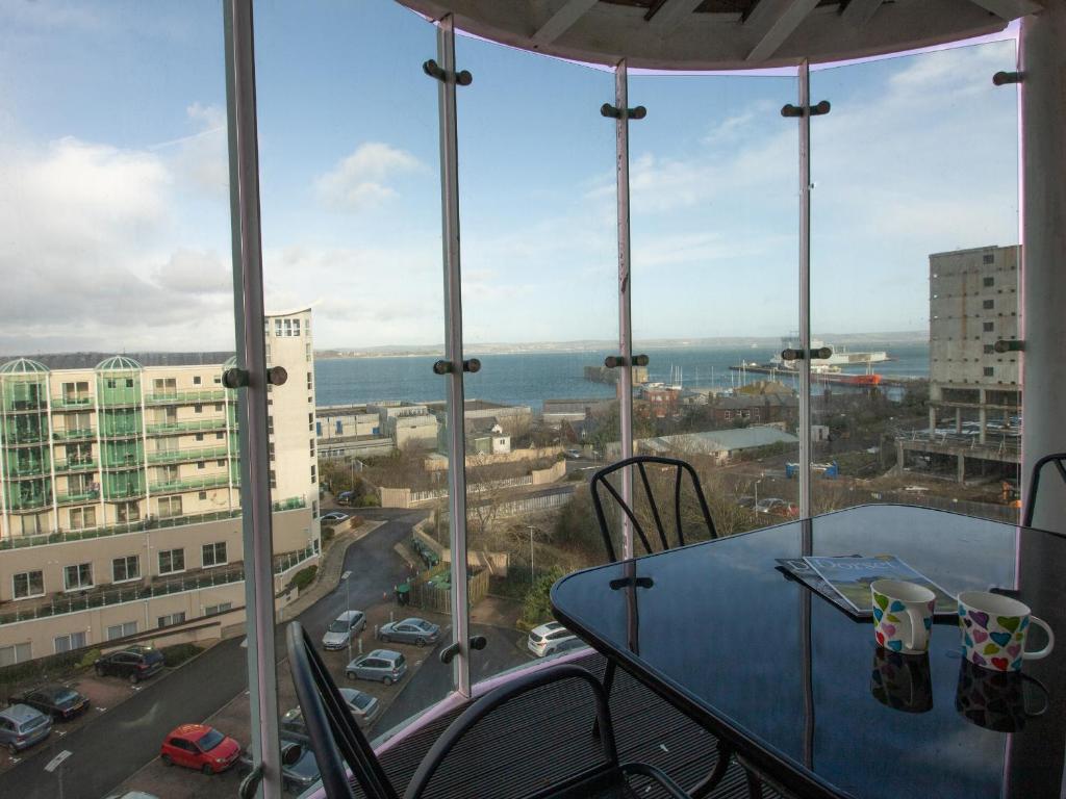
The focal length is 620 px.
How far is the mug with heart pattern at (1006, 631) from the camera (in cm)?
97.4
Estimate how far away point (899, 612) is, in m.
1.046
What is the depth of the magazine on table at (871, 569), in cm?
138.4
